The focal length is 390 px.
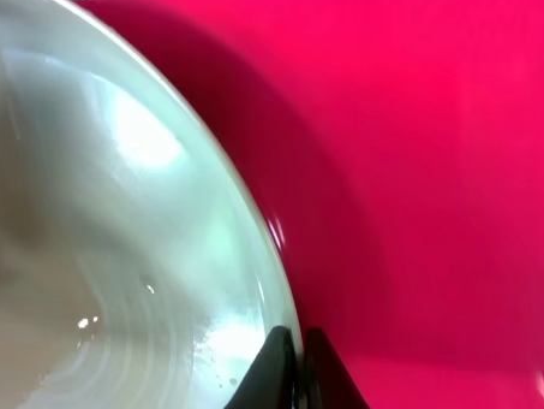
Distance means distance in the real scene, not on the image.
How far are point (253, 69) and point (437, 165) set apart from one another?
4.6 centimetres

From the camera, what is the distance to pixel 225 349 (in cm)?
10.5

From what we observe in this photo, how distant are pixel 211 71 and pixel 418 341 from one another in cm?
8.1

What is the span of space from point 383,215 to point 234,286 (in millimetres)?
41

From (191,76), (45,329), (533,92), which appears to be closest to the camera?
(533,92)

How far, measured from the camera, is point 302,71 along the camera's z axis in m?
0.086

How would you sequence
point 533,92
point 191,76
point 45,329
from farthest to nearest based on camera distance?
point 45,329 → point 191,76 → point 533,92

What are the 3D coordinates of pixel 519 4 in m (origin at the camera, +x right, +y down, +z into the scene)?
(0.048, -0.039, 0.071)

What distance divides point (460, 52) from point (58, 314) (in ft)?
0.412

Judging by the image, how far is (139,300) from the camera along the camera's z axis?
4.31 inches

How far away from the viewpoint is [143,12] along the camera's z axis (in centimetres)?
9.4

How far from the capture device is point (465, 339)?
89mm

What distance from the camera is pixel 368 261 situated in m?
0.091

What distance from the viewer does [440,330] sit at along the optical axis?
9.0 cm

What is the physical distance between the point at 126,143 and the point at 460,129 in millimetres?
79

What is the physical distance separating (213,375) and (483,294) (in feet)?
0.237

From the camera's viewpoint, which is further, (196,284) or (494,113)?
(196,284)

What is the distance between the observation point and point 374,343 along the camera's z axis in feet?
0.314

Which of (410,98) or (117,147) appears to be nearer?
(410,98)

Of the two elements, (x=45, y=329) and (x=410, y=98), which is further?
(x=45, y=329)

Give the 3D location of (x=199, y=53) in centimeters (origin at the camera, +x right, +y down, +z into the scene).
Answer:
(-1.7, -3.5, 9.2)

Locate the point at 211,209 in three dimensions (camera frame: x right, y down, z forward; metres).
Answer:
(-0.015, 0.001, 0.098)

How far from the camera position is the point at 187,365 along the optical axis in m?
0.109
